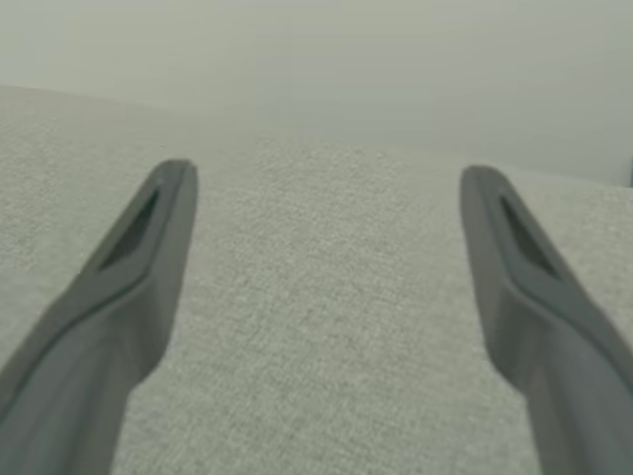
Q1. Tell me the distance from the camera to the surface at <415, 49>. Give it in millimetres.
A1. 621mm.

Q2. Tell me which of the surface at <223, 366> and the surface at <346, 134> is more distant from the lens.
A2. The surface at <346, 134>, it's more distant.

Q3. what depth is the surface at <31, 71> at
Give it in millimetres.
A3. 974mm or so.

